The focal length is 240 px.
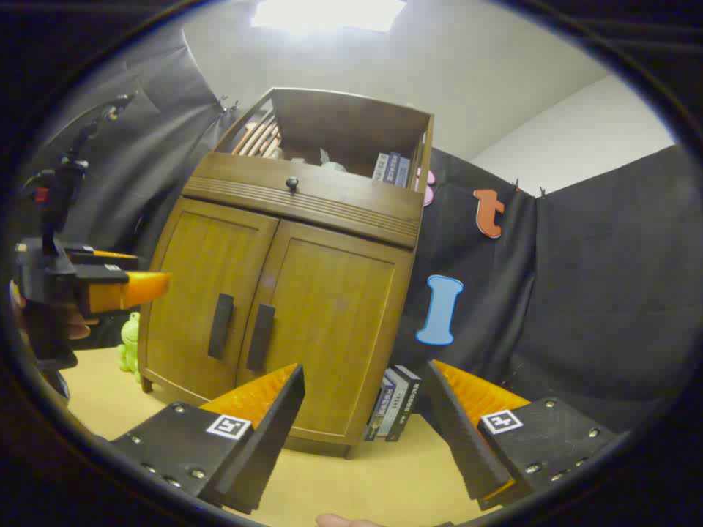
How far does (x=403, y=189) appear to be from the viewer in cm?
48.7

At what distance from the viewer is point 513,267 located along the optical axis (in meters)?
0.890

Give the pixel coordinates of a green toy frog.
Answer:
[129, 340]

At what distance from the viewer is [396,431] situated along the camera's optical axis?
20.39 inches

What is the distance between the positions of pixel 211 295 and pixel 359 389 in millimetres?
361

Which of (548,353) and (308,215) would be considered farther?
(548,353)

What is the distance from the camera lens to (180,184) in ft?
2.448

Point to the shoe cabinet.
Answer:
(280, 293)

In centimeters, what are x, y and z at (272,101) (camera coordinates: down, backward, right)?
(-70.1, -64.8, -31.0)

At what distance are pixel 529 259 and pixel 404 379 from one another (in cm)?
88.2

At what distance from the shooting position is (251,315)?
0.408 m

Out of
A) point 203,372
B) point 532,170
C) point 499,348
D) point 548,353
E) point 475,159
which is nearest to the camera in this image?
point 203,372

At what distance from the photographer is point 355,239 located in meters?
0.453

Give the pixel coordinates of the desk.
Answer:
(375,476)

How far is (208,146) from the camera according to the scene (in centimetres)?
84.2

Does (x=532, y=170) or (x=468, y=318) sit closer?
(x=468, y=318)

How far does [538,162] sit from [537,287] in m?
1.072

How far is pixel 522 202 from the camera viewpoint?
3.241ft

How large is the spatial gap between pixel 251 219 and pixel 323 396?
0.430 metres

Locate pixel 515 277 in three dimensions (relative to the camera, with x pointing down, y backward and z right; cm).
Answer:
(6.5, -87.3, 73.9)
